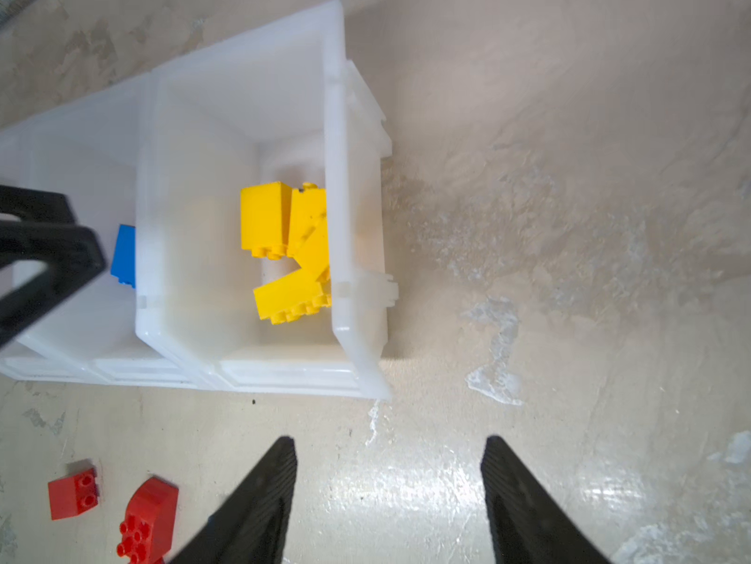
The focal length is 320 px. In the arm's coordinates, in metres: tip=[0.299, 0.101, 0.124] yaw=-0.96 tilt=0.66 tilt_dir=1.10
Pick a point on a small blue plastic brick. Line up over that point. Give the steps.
Small blue plastic brick: at (124, 253)
Spot straight below the gripper: (447, 382)
Error right in the picture ≈ -0.242 m
Error up in the picture ≈ 0.084 m
Picture right, in the arm's axes = (cos(yaw), sin(yaw)) = (cos(-0.96), sin(-0.96)) = (0.574, -0.819)
Picture up, in the arm's axes = (-sin(yaw), cos(yaw)) = (0.819, 0.574)
Move = error right × picture right + error up × picture up = -0.242 × (0.574, -0.819) + 0.084 × (0.819, 0.574) = (-0.070, 0.246) m
Target = tip + move = (0.299, 0.101) + (-0.070, 0.246) = (0.229, 0.347) m
Distance to move = √((-0.070)² + 0.246²) = 0.256 m
Lined up already (within 0.02 m)? 0.256 ≥ 0.02, so no
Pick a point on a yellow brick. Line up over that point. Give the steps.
Yellow brick: at (268, 198)
Spot straight below the gripper: (447, 382)
Error right in the picture ≈ -0.105 m
Error up in the picture ≈ 0.109 m
Picture right, in the arm's axes = (cos(yaw), sin(yaw)) = (cos(-0.96), sin(-0.96)) = (0.574, -0.819)
Picture up, in the arm's axes = (-sin(yaw), cos(yaw)) = (0.819, 0.574)
Move = error right × picture right + error up × picture up = -0.105 × (0.574, -0.819) + 0.109 × (0.819, 0.574) = (0.029, 0.149) m
Target = tip + move = (0.299, 0.101) + (0.029, 0.149) = (0.328, 0.250) m
Distance to move = √(0.029² + 0.149²) = 0.152 m
Lined up already (within 0.02 m)? 0.152 ≥ 0.02, so no
